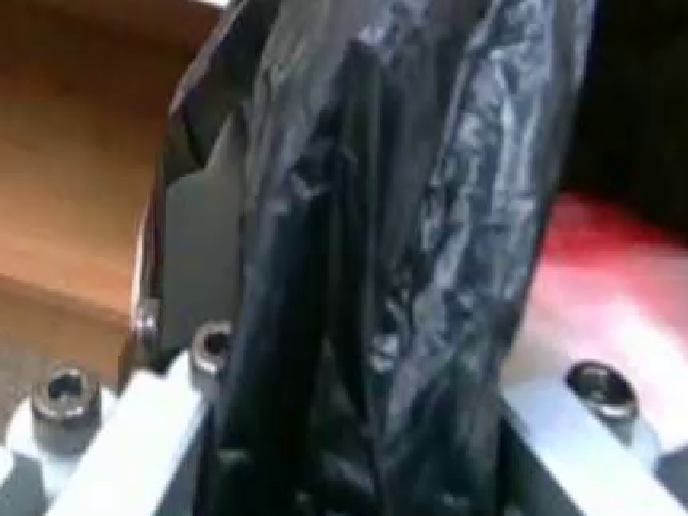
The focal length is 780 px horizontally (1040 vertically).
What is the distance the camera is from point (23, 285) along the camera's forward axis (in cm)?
54.0

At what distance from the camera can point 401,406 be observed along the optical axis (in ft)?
0.269

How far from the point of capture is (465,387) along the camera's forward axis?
0.083 meters

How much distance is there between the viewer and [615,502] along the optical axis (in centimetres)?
8.1

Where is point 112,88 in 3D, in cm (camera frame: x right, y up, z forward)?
(-21.4, 11.7, 69.5)

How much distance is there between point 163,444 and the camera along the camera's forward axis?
3.29 inches

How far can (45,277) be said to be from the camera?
54.8 centimetres

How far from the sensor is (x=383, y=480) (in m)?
0.083

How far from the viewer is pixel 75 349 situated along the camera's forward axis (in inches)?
22.91

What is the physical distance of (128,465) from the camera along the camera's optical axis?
0.263ft
